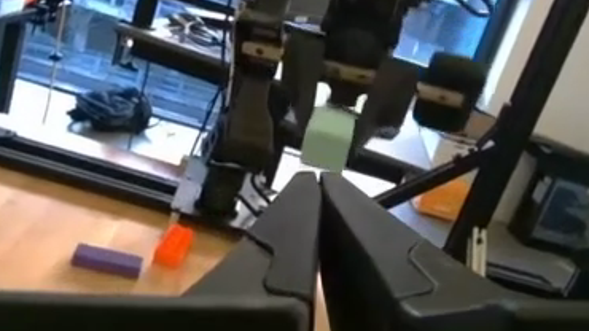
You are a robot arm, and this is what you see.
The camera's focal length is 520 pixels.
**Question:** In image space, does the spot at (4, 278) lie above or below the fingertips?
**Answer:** Below.

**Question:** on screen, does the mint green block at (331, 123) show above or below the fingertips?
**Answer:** Above.

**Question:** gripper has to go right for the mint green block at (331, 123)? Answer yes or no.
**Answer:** Yes.

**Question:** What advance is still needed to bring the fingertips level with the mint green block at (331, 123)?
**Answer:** Approximately 276 millimeters.

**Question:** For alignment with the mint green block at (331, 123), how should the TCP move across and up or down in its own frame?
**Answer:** 36 millimeters to the right, 95 millimeters down.

